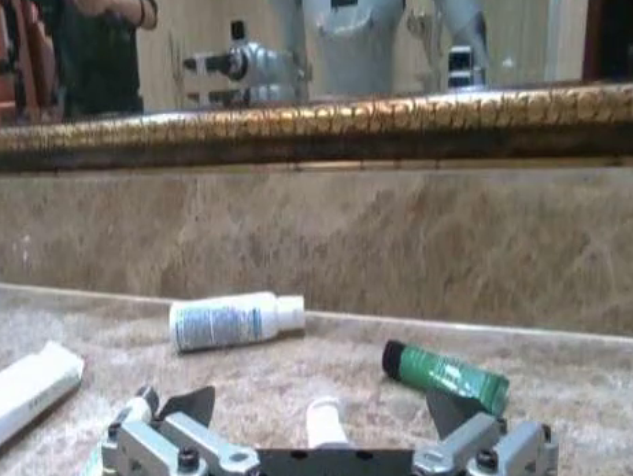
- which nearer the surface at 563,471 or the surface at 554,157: The surface at 563,471
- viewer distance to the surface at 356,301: 497 millimeters
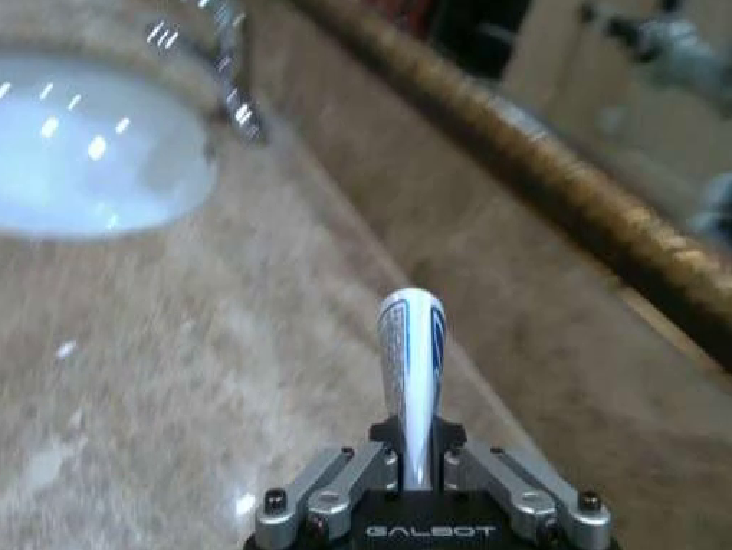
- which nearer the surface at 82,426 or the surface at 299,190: The surface at 82,426
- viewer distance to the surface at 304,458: 328 millimeters
